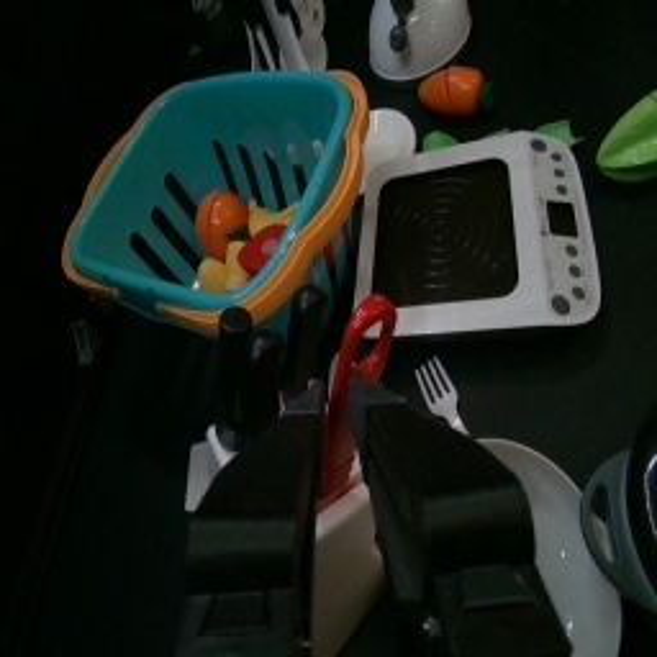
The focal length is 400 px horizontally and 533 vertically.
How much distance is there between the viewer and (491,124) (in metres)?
0.420

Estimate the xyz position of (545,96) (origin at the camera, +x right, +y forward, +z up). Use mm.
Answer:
(222, 410, 184)

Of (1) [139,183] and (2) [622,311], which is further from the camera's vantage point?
(1) [139,183]

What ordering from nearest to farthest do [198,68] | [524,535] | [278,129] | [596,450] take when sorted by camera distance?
[524,535] → [596,450] → [278,129] → [198,68]

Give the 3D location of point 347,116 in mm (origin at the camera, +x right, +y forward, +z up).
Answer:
(13, 291, 118)

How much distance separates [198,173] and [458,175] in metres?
0.274

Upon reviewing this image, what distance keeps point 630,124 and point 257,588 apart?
0.393 meters

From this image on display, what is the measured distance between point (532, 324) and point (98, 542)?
15.90 inches

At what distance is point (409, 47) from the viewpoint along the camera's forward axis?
0.462 metres

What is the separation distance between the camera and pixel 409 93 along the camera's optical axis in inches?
19.08

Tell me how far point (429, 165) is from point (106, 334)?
0.388 metres

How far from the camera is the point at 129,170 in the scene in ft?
1.300

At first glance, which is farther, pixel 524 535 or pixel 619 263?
pixel 619 263

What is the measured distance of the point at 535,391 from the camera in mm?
299

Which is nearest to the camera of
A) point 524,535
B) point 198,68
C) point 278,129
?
point 524,535

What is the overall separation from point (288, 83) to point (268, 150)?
0.069 m

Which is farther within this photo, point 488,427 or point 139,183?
point 139,183

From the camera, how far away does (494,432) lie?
0.976 feet

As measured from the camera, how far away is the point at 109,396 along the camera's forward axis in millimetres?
450

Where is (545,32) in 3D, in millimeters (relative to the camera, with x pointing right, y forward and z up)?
(243, 448, 255)

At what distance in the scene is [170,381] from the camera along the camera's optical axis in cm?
42.6

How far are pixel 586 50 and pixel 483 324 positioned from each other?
294mm

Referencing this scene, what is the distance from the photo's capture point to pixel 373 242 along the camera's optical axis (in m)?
0.357
